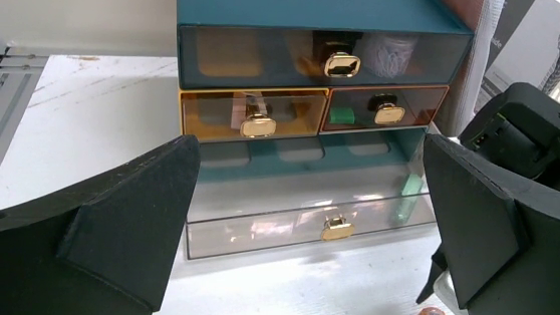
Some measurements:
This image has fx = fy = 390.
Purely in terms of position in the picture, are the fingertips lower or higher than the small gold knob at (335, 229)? Higher
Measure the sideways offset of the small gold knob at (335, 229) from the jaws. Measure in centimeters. 1.9 centimeters to the right
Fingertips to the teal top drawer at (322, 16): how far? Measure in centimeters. Approx. 28.4 centimeters
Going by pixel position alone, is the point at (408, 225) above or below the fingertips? Below
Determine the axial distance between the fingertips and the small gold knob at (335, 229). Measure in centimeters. Approx. 8.0 centimeters
